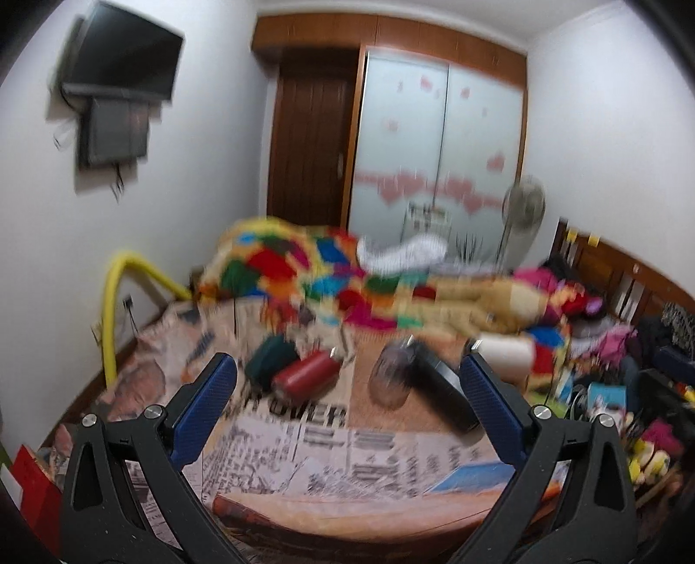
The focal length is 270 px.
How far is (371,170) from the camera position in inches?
82.60

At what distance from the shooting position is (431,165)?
2.034 metres

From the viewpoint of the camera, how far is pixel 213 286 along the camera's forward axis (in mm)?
840

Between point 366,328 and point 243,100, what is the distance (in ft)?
7.677

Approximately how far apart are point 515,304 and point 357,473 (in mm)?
720

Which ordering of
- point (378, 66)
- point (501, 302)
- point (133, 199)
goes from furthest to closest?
point (378, 66) > point (133, 199) > point (501, 302)

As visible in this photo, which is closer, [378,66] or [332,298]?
[332,298]

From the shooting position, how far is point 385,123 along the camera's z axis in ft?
6.325

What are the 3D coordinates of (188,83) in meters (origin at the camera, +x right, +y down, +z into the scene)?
(-0.993, -1.221, 1.089)

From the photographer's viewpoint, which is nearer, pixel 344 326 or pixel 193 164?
pixel 344 326

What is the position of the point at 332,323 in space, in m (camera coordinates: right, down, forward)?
(-0.044, 0.121, 0.733)

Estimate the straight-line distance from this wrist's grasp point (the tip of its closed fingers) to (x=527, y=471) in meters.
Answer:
0.100

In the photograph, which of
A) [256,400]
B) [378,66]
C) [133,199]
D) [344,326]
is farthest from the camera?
[378,66]

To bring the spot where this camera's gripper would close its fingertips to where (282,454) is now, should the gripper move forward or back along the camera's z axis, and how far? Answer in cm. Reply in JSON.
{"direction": "forward", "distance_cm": 17.4}

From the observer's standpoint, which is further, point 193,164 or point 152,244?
point 193,164

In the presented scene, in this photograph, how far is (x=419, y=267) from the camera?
1.010m

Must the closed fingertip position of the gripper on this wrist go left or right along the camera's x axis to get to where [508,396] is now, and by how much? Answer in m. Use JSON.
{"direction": "right", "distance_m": 0.058}

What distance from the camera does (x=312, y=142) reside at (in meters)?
2.564

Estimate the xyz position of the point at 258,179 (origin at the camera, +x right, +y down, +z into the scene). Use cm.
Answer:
(-100.4, -111.9, 271.6)

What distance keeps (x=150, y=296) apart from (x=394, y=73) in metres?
2.437

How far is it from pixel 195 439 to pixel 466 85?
2606mm

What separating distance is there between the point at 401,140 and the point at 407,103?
1.119ft

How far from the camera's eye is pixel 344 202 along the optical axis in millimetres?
2179

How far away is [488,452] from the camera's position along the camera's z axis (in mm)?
309

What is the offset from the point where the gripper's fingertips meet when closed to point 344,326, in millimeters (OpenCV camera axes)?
(-11, 89, 577)

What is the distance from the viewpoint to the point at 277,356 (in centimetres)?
40.6

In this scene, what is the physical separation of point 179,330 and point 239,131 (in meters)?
2.103
